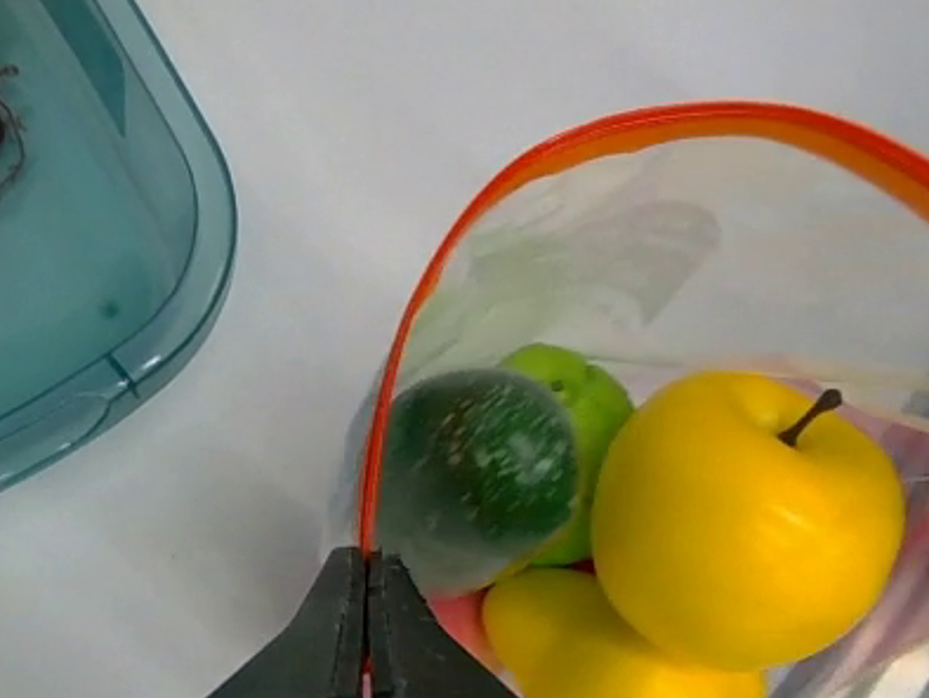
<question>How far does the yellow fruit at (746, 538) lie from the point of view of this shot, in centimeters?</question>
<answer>21.7 centimeters</answer>
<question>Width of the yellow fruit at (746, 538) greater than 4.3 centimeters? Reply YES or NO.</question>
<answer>YES</answer>
